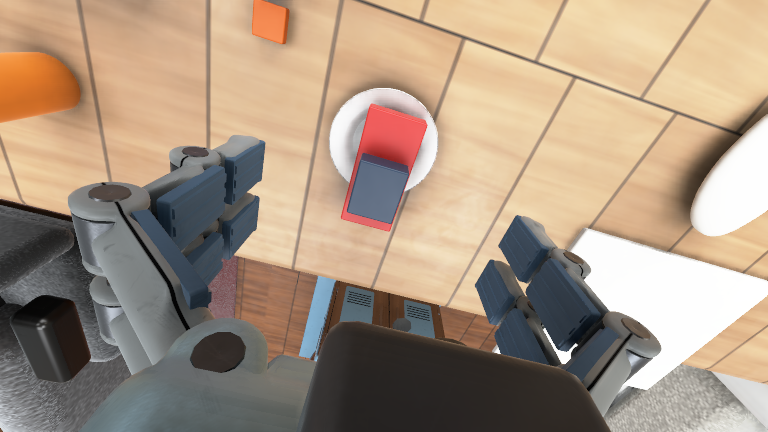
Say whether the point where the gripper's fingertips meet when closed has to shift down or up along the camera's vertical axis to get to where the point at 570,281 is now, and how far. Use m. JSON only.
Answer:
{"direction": "down", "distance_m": 0.020}

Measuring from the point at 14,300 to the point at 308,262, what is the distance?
954mm

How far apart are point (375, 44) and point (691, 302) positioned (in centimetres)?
55.3

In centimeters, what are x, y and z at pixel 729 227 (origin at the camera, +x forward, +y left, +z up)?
(34.2, -39.4, -1.3)

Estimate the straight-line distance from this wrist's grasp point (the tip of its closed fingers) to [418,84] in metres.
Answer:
0.215

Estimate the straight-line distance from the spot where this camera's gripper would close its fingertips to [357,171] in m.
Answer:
0.151

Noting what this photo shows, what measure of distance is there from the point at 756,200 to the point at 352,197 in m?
0.434

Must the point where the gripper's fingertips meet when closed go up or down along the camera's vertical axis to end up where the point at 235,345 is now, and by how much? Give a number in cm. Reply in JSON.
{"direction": "down", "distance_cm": 1.9}

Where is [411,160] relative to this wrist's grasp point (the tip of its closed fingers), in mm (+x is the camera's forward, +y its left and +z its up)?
(161, -29, 60)

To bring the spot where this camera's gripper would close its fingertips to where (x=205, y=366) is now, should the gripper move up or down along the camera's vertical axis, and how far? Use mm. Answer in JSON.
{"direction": "down", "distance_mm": 20}

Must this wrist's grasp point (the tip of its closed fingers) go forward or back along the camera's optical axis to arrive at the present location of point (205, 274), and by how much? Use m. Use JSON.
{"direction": "back", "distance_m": 0.041}

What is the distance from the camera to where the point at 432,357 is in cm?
3.1

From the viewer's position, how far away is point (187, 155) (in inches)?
3.89

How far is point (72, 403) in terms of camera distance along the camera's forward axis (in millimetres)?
983

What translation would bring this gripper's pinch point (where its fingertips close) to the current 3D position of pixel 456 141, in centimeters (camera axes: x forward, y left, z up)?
(18.8, -8.2, 8.6)

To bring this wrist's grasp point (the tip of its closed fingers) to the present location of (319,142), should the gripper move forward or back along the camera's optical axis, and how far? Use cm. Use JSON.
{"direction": "forward", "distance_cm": 19.3}

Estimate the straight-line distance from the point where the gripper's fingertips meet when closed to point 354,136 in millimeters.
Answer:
207

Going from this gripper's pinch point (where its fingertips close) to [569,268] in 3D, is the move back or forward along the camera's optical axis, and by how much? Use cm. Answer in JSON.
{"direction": "back", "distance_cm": 3.8}

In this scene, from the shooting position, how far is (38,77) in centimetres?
28.3

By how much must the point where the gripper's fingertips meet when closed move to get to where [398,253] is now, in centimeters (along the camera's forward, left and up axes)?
(26.7, -2.1, -4.9)
